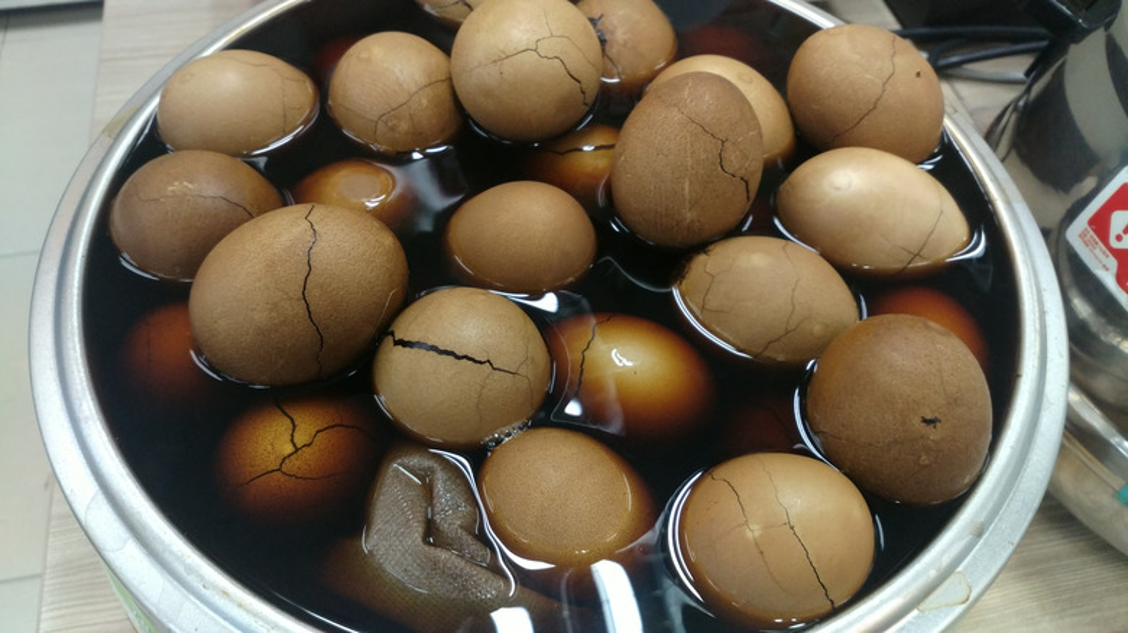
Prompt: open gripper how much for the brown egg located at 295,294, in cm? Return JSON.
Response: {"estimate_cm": 4}

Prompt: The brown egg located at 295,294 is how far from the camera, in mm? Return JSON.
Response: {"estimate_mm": 271}

